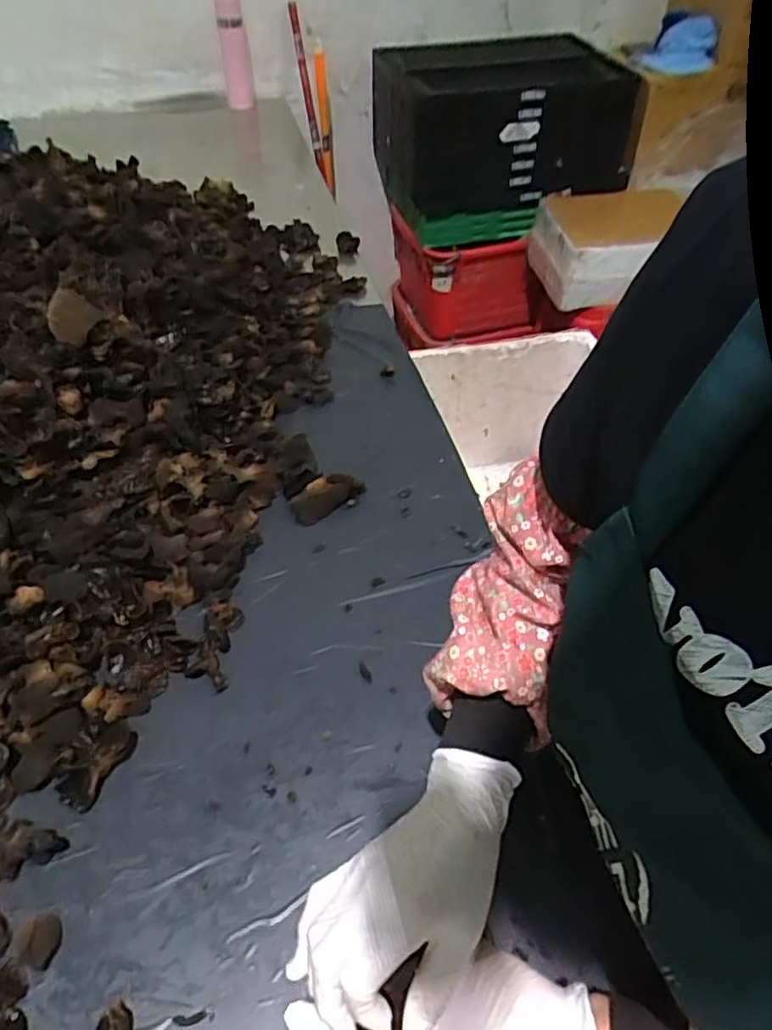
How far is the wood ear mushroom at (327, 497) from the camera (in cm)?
72.6
